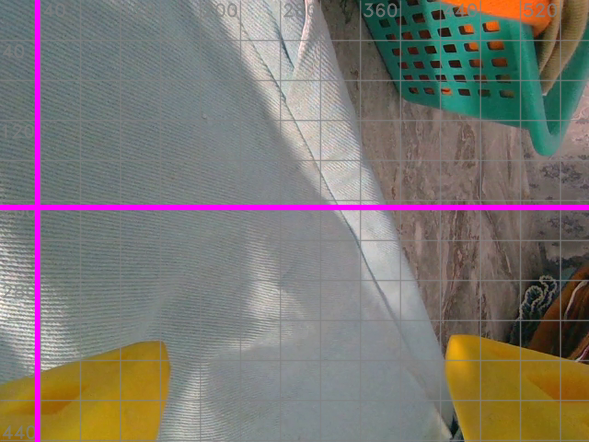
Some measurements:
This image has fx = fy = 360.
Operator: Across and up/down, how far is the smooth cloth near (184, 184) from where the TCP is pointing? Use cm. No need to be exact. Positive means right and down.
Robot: (-5, -2)
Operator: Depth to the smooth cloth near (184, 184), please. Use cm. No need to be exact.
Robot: 14
